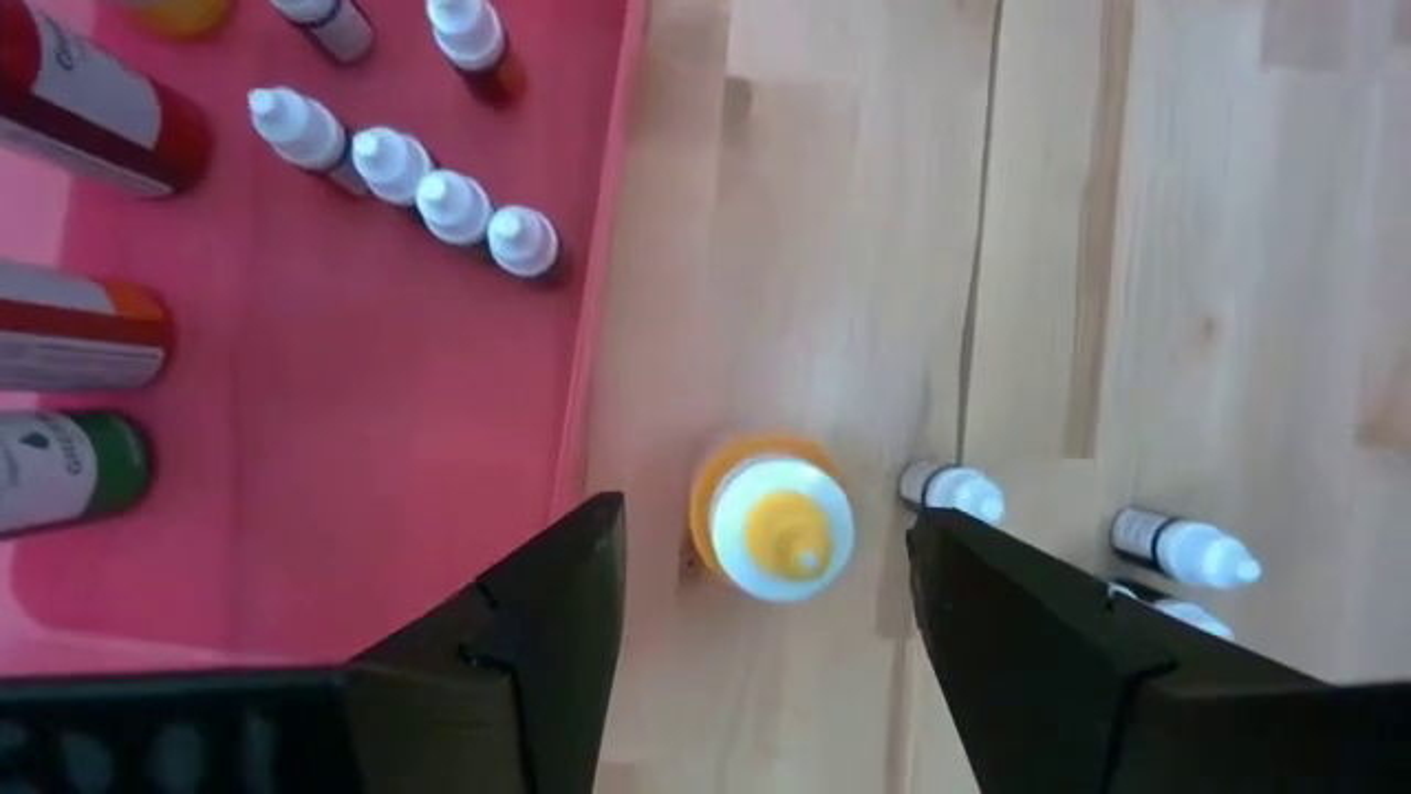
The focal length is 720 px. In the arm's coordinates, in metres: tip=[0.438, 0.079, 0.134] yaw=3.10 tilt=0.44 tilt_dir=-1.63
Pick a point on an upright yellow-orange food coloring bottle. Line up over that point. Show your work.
Upright yellow-orange food coloring bottle: pixel (770, 523)
Where the gripper would land: (767, 520)
Gap right in the image: about 0.000 m
Gap up in the image: about -0.001 m
Image right, in the arm's axes = (cos(yaw), sin(yaw)) = (cos(3.10), sin(3.10)) = (-0.999, 0.042)
Image up, in the arm's axes = (-sin(yaw), cos(yaw)) = (-0.042, -0.999)
Move = gap right * image right + gap up * image up = 0.000 * (-0.999, 0.042) + (-0.001) * (-0.042, -0.999) = (0.000, 0.001) m
Goal = tip + move = (0.438, 0.079) + (0.000, 0.001) = (0.438, 0.080) m
Length of the move = sqrt(0.000^2 + 0.001^2) = 0.001 m
Already lined up (within 0.02 m)? 0.001 < 0.02, so yes
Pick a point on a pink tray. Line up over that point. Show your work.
Pink tray: pixel (331, 486)
Where the gripper would land: (767, 520)
Gap right in the image: about -0.129 m
Gap up in the image: about 0.004 m
Image right, in the arm's axes = (cos(yaw), sin(yaw)) = (cos(3.10), sin(3.10)) = (-0.999, 0.042)
Image up, in the arm's axes = (-sin(yaw), cos(yaw)) = (-0.042, -0.999)
Move = gap right * image right + gap up * image up = -0.129 * (-0.999, 0.042) + 0.004 * (-0.042, -0.999) = (0.129, -0.009) m
Goal = tip + move = (0.438, 0.079) + (0.129, -0.009) = (0.567, 0.070) m
Length of the move = sqrt(0.129^2 + (-0.009)^2) = 0.129 m
Already lined up (within 0.02 m)? 0.129 >= 0.02, so no
